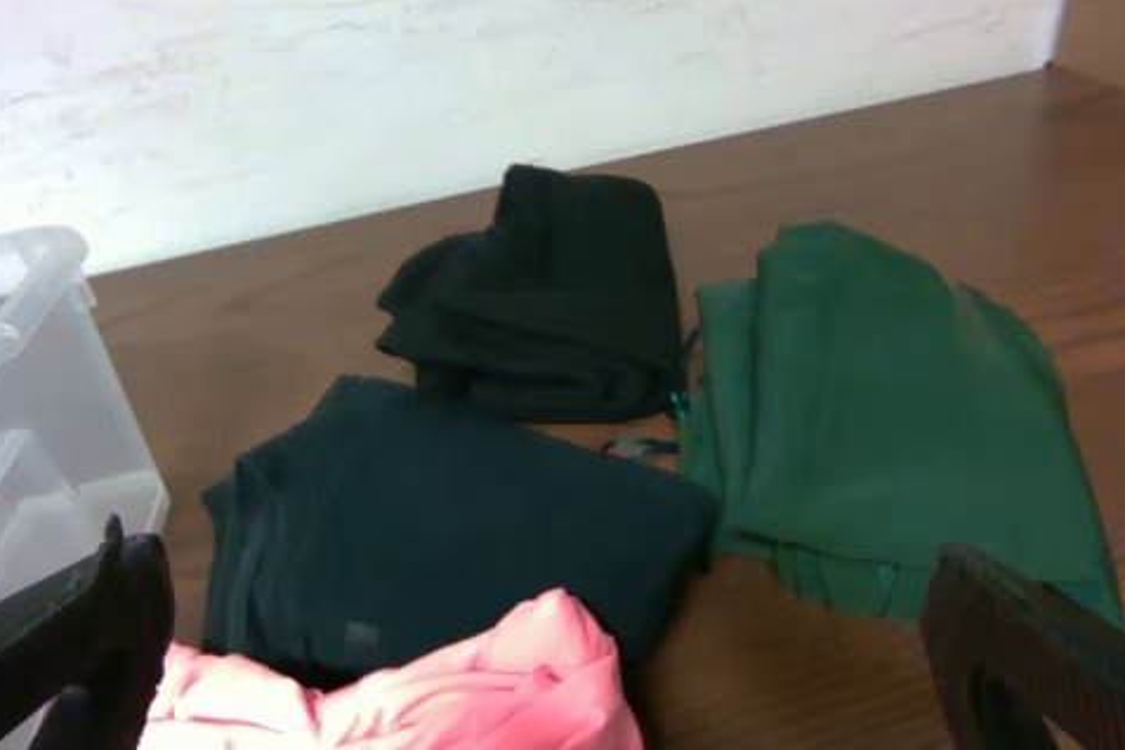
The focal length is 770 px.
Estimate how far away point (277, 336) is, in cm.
48.1
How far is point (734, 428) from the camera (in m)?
0.28
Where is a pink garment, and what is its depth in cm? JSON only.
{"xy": [512, 689], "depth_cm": 20.7}
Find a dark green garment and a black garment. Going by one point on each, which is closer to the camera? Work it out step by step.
Dark green garment: at (878, 442), depth ≈ 26.3 cm
Black garment: at (534, 329), depth ≈ 34.2 cm
Comparison: 26.3 < 34.2
Closer: dark green garment
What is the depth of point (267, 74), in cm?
55.8
